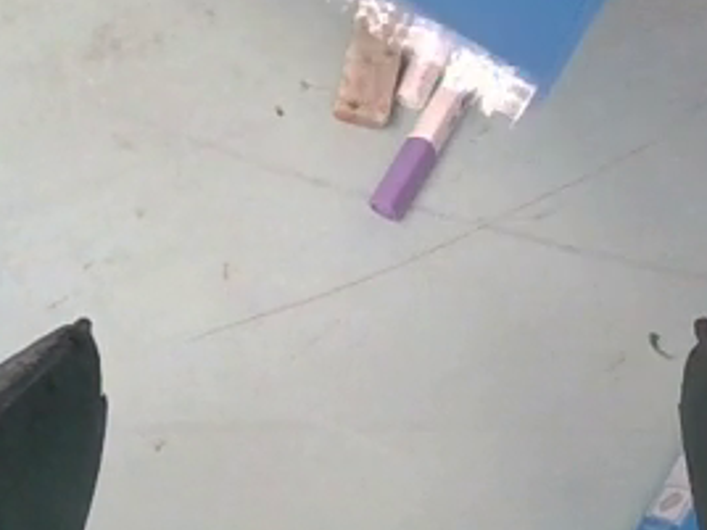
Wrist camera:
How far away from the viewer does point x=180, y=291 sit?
about 39.6 cm
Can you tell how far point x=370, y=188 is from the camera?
about 41.5 cm
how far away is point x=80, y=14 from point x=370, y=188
about 12.2 cm
